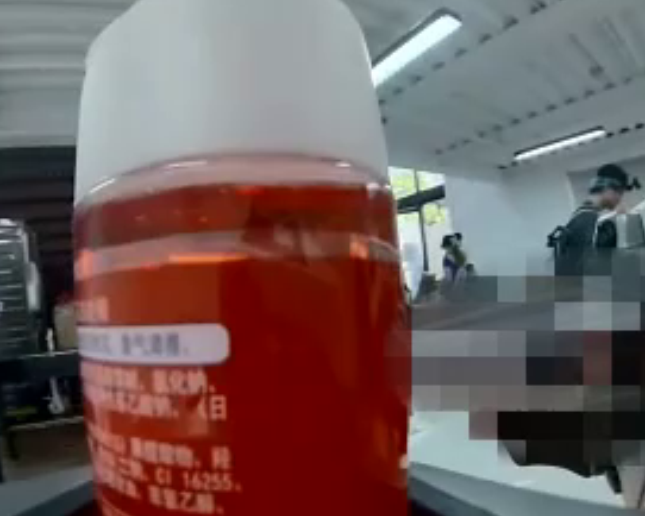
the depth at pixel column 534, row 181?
It's roughly 195.8 inches from the lens.
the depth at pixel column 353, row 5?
It's roughly 83.9 inches from the lens.
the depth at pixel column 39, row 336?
It's roughly 92.1 inches from the lens.
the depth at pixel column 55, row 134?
It's roughly 95.4 inches from the lens.
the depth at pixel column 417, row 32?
It's roughly 79.0 inches from the lens.
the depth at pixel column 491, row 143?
It's roughly 185.2 inches from the lens.
